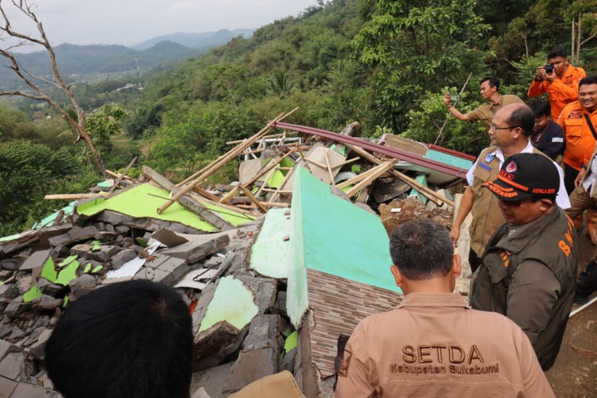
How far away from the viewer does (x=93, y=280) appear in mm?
3570

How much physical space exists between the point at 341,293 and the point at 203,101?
36.3 m

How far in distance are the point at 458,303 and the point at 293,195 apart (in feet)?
8.69

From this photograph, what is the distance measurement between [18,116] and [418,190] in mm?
38277

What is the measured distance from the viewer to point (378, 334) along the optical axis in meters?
1.08

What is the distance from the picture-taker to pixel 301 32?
38198 millimetres

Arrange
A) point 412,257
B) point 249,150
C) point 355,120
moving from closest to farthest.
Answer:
1. point 412,257
2. point 249,150
3. point 355,120

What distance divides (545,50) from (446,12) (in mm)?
4034

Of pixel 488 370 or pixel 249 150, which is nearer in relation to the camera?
pixel 488 370

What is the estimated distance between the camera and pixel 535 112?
315cm

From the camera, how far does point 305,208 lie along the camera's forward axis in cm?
316

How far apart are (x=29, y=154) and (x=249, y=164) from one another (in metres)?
10.5

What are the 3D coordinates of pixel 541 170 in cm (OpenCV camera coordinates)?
(112, -13, 149)

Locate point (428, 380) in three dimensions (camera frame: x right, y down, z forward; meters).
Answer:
(0.40, 0.56, 1.03)

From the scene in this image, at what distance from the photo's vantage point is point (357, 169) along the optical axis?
22.9ft

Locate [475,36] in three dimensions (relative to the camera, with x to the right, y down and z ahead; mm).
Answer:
(4470, -4093, 8090)

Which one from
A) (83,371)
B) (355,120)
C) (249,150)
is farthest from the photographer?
(355,120)

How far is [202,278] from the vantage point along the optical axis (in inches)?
136

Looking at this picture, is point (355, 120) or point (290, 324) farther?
point (355, 120)

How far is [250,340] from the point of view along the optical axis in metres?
2.22

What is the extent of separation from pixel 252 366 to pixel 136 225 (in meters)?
3.54

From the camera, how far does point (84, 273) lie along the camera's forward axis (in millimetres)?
3732

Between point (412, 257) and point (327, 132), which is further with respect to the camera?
point (327, 132)
